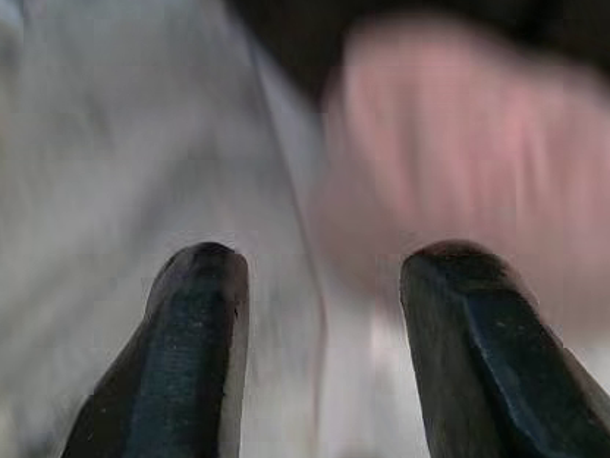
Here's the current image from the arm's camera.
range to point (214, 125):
0.766 m
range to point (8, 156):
0.783 m
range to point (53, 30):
0.817 m
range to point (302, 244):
0.687 m
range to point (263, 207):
0.711 m
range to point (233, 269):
0.086 m
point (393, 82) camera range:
0.357 m
